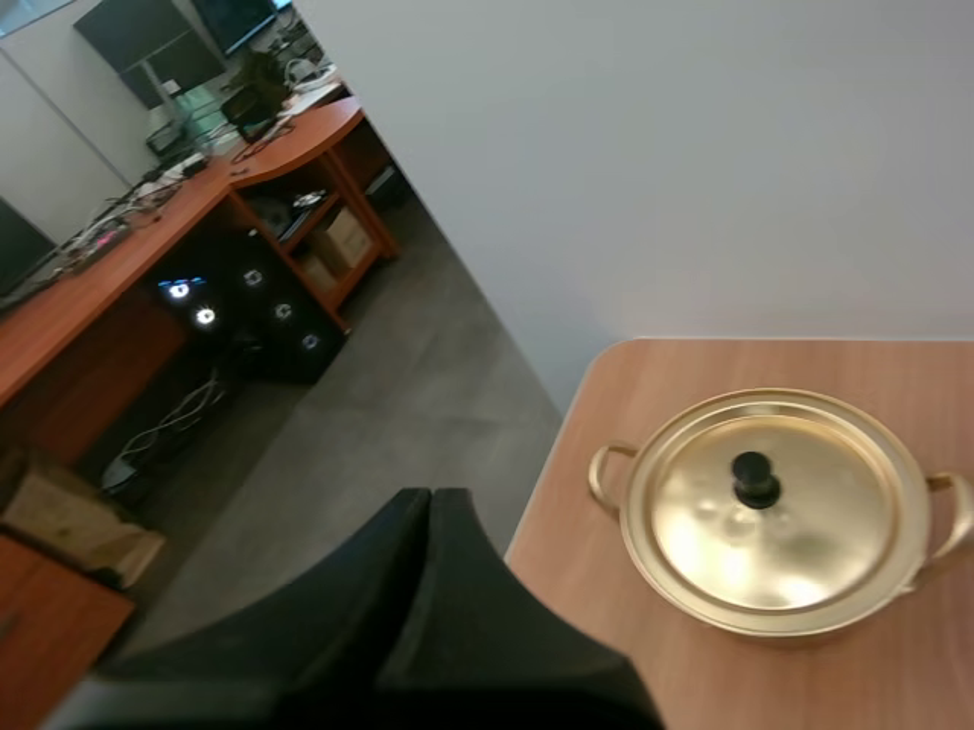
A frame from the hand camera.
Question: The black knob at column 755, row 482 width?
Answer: Approximately 2.4 cm

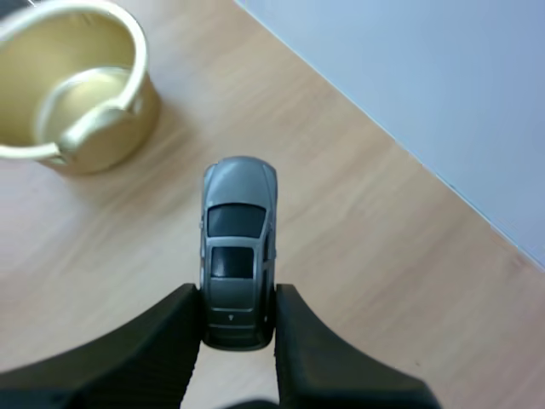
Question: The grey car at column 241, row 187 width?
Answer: Approximately 2.5 cm

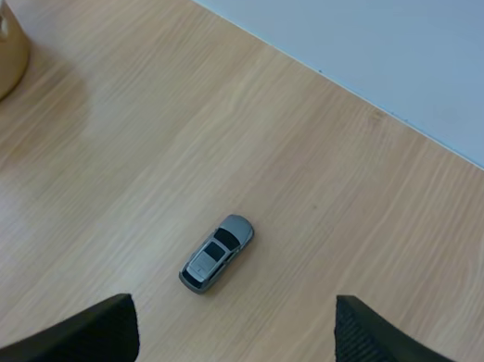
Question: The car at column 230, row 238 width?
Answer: Approximately 2.5 cm

